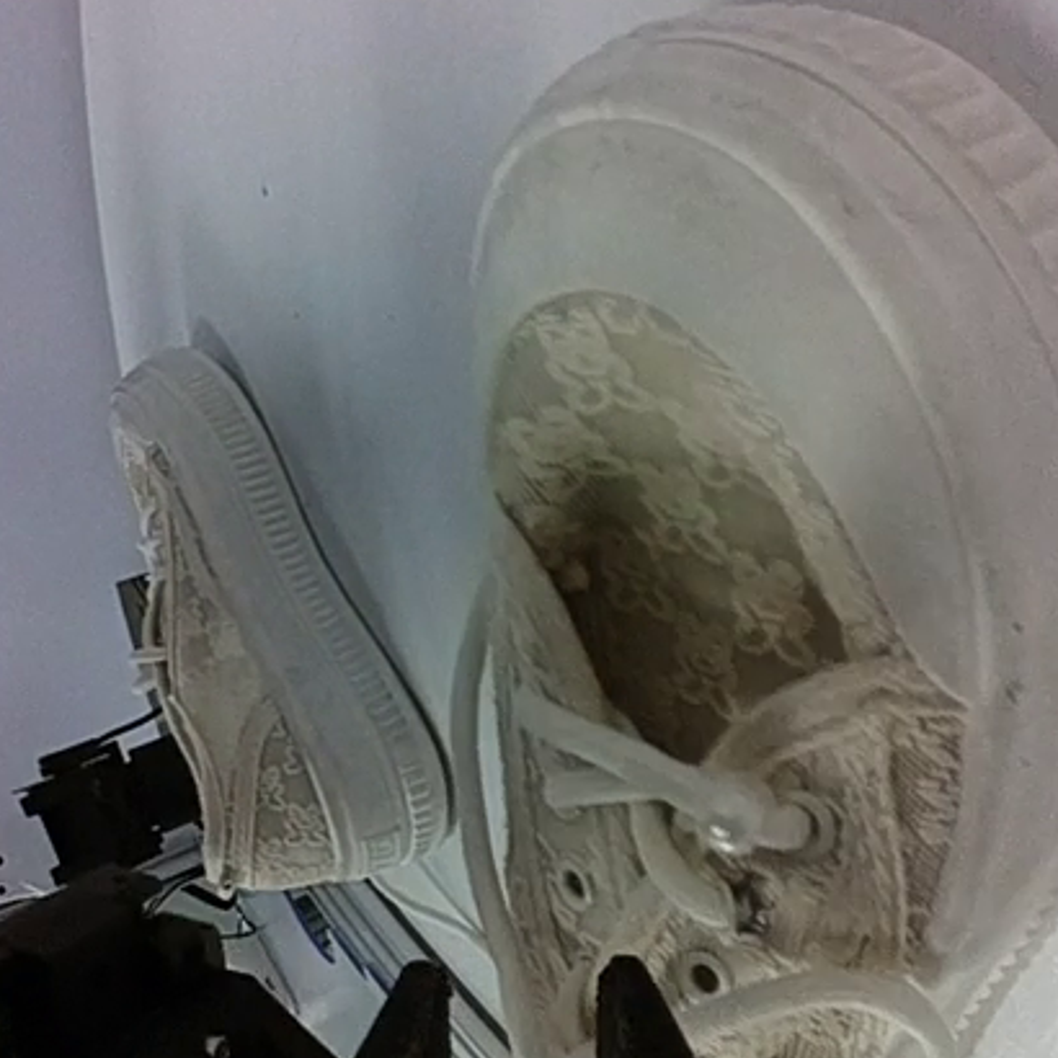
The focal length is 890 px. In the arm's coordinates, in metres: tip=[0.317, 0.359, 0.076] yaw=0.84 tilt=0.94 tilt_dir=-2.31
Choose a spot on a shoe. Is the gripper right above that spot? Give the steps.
Shoe: pixel (834, 597)
Spot straight below the gripper: (685, 897)
Offset right in the image ≈ 0.008 m
Offset up in the image ≈ 0.045 m
Image right, in the arm's axes = (cos(yaw), sin(yaw)) = (cos(0.84), sin(0.84)) = (0.667, 0.745)
Image up, in the arm's axes = (-sin(yaw), cos(yaw)) = (-0.745, 0.667)
Move = offset right · image right + offset up · image up = 0.008 · (0.667, 0.745) + 0.045 · (-0.745, 0.667) = (-0.028, 0.036) m
Target = tip + move = (0.317, 0.359) + (-0.028, 0.036) = (0.289, 0.395) m
Distance to move = √((-0.028)² + 0.036²) = 0.046 m
Lined up (within 0.02 m)? 0.046 ≥ 0.02, so no
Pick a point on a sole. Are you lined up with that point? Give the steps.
Sole: pixel (375, 759)
Spot straight below the gripper: (685, 897)
Offset right in the image ≈ -0.166 m
Offset up in the image ≈ -0.107 m (measured in the arm's xy plane; from this camera angle, the point appears above the landing spot)
Image right, in the arm's axes = (cos(yaw), sin(yaw)) = (cos(0.84), sin(0.84)) = (0.667, 0.745)
Image up, in the arm's axes = (-sin(yaw), cos(yaw)) = (-0.745, 0.667)
Move = offset right · image right + offset up · image up = -0.166 · (0.667, 0.745) + (-0.107) · (-0.745, 0.667) = (-0.031, -0.195) m
Target = tip + move = (0.317, 0.359) + (-0.031, -0.195) = (0.286, 0.164) m
Distance to move = √((-0.031)² + (-0.195)²) = 0.197 m
Lined up (within 0.02 m)? 0.197 ≥ 0.02, so no
